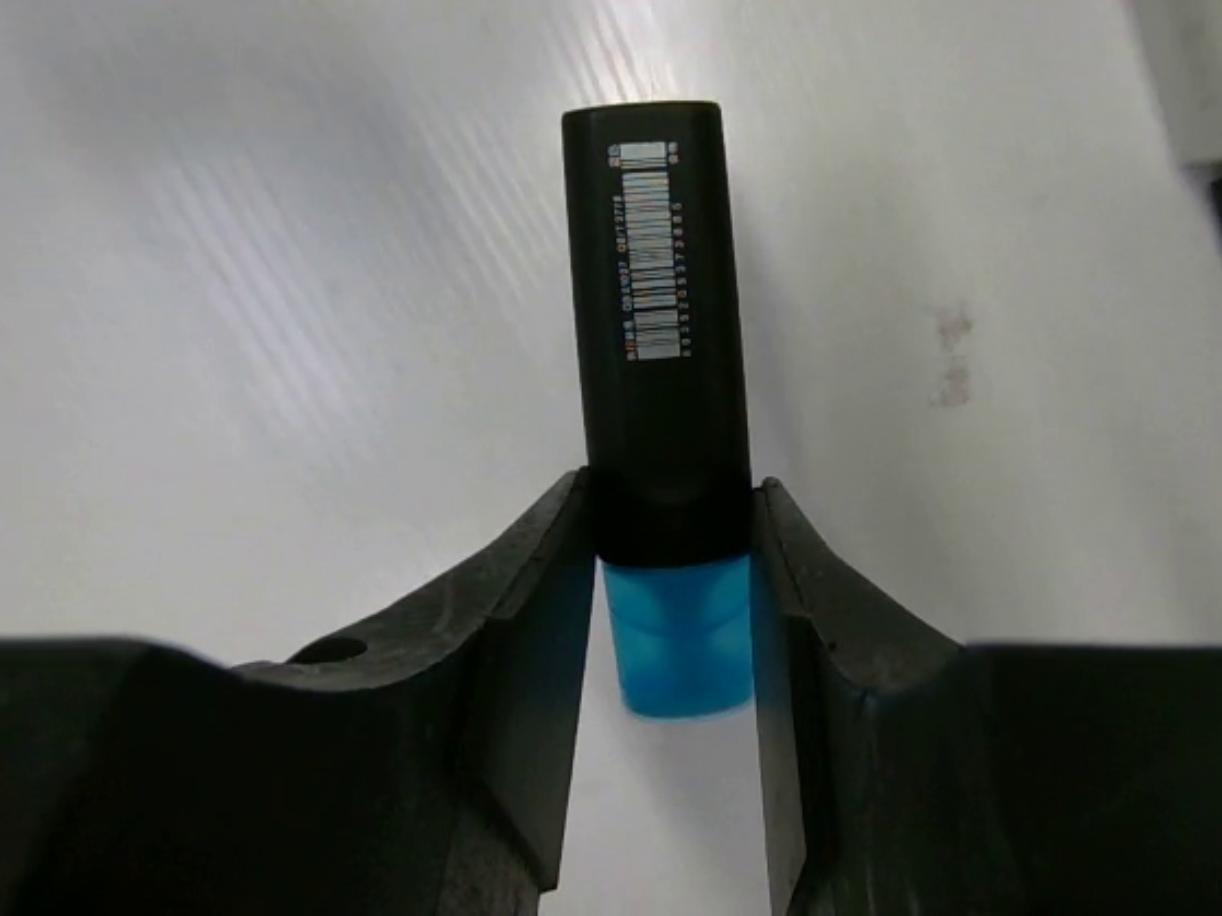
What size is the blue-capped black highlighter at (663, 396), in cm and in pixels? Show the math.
Physical span: about 9.7 cm
Edge pixels: (641, 106), (688, 716)
Span in pixels = sqrt((688 - 641)^2 + (716 - 106)^2) = 612 px
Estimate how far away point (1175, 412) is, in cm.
21.5
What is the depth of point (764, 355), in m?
0.21
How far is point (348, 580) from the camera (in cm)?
22.3
